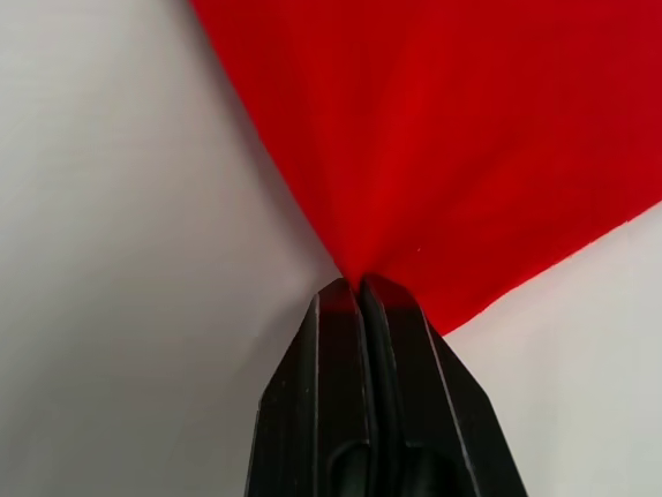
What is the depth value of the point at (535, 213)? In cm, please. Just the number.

10.9

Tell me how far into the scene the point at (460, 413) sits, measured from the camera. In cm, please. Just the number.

6.0

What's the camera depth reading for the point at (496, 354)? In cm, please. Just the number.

10.0

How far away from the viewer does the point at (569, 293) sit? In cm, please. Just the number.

10.4

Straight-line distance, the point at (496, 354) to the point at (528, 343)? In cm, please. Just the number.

0.8

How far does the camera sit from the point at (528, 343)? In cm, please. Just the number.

10.1

